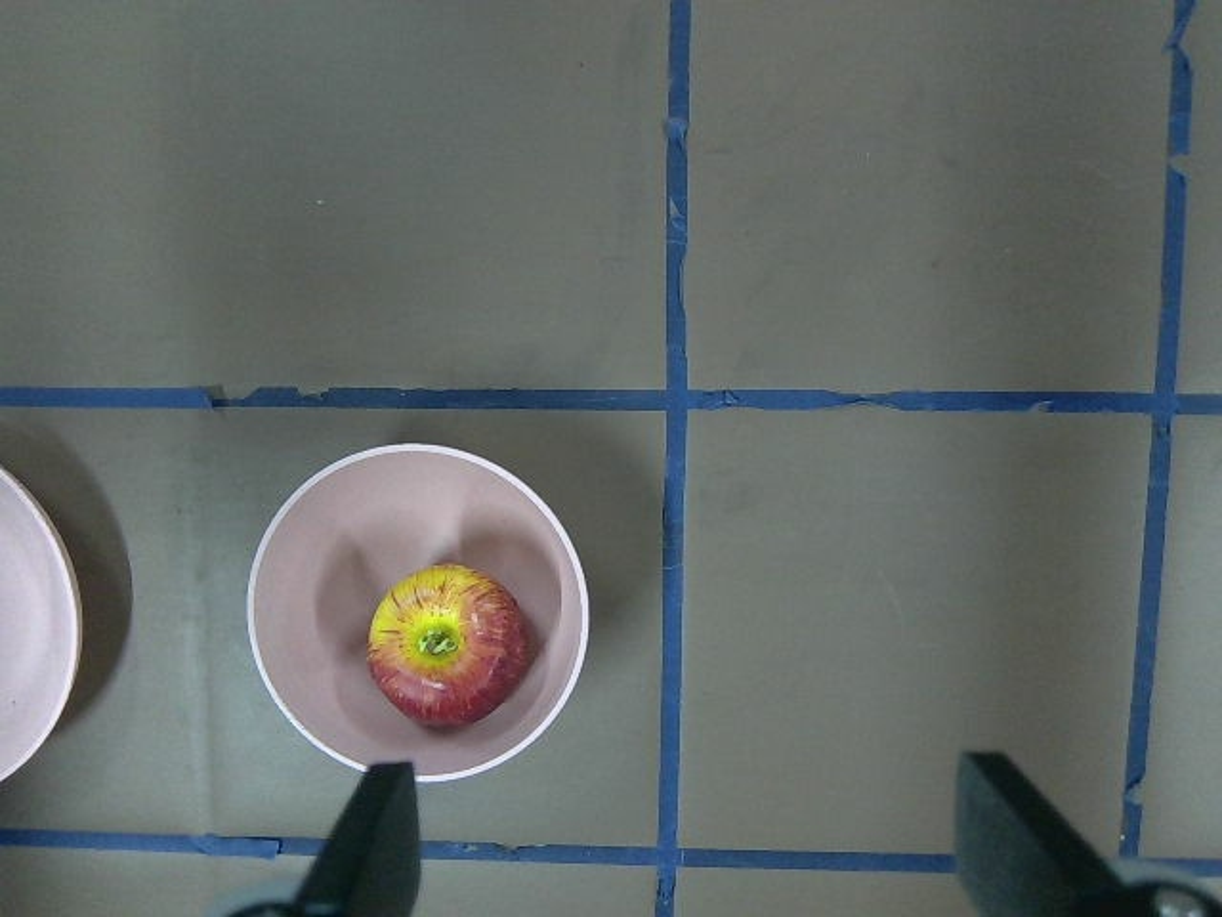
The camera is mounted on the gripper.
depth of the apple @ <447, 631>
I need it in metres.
The depth is 0.39 m.
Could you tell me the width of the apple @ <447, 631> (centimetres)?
Maybe 7 cm.
